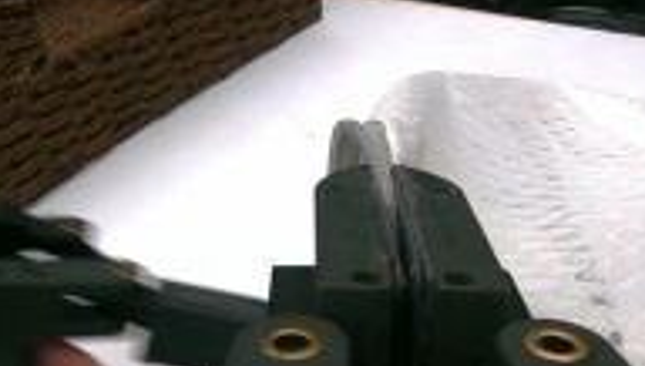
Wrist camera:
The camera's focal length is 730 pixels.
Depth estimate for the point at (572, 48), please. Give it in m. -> 0.453 meters
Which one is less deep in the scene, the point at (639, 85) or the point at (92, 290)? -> the point at (92, 290)
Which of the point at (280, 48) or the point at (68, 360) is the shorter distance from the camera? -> the point at (68, 360)
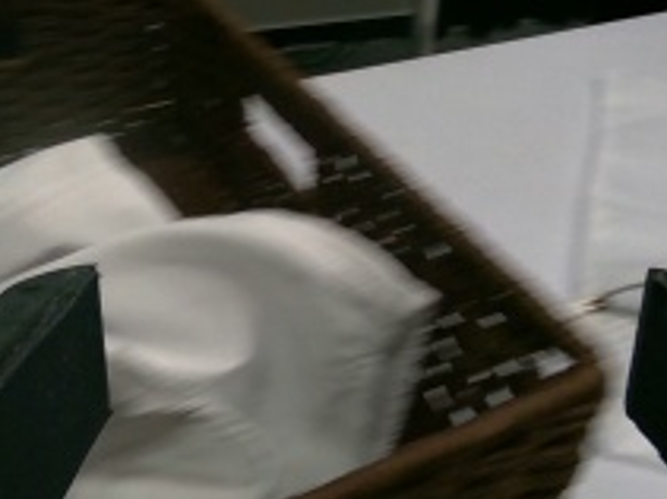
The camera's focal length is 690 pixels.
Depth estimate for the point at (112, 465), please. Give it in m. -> 0.187 meters
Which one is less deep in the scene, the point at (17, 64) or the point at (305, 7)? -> the point at (17, 64)
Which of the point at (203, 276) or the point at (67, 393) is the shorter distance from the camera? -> the point at (67, 393)
